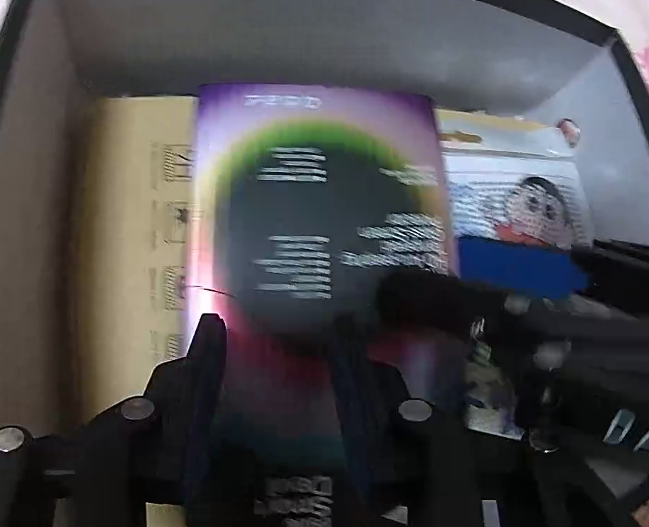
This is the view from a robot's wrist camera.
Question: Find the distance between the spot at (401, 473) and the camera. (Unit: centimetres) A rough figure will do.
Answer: The spot at (401, 473) appears at a camera distance of 7 centimetres.

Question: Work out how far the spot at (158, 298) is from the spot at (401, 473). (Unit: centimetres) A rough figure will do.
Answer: From the spot at (158, 298) to the spot at (401, 473) it is 11 centimetres.

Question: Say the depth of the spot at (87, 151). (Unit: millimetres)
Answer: From the viewpoint of this photo, the spot at (87, 151) is 149 millimetres away.

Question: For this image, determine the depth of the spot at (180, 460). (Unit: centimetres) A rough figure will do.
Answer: In camera coordinates, the spot at (180, 460) has a depth of 7 centimetres.

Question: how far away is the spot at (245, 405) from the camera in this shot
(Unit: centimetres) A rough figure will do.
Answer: The spot at (245, 405) appears at a camera distance of 13 centimetres.

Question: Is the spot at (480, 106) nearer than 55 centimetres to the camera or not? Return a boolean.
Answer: true

